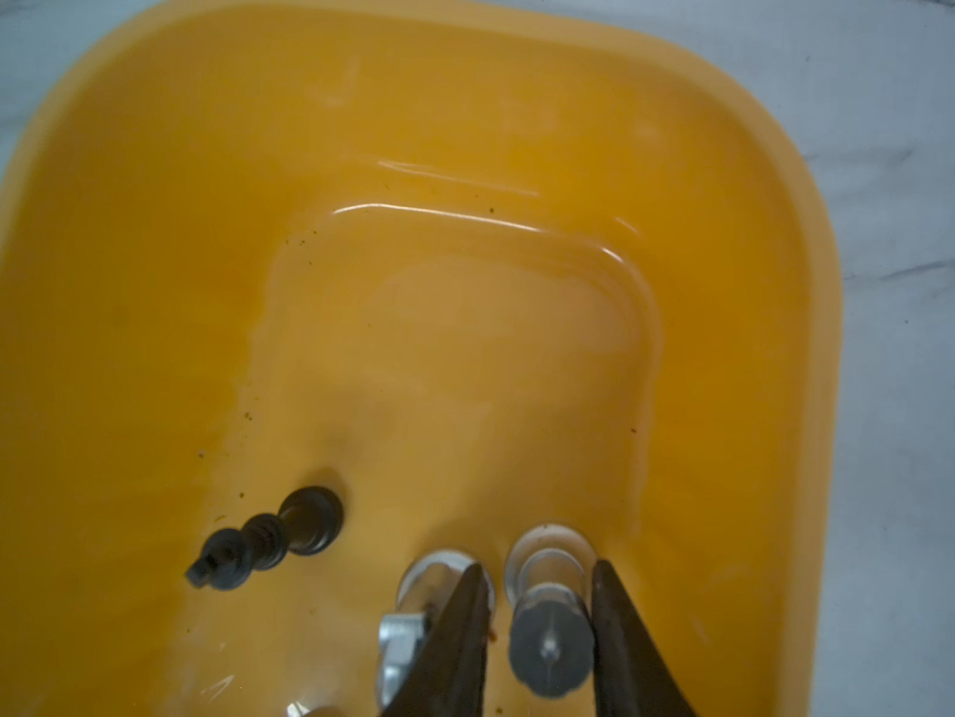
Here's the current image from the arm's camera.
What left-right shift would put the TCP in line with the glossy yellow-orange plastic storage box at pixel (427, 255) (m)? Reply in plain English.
Probably 0.039 m left.
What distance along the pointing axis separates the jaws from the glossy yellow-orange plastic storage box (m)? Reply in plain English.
0.078 m in the pointing direction.
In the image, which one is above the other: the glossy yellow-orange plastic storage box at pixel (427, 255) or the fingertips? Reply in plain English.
In the image, the glossy yellow-orange plastic storage box at pixel (427, 255) is above the fingertips.
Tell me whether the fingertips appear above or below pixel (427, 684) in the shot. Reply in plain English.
In the shot, the fingertips are above pixel (427, 684).
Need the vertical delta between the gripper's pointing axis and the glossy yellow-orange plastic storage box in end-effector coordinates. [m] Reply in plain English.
Estimate: 0.055 m up.
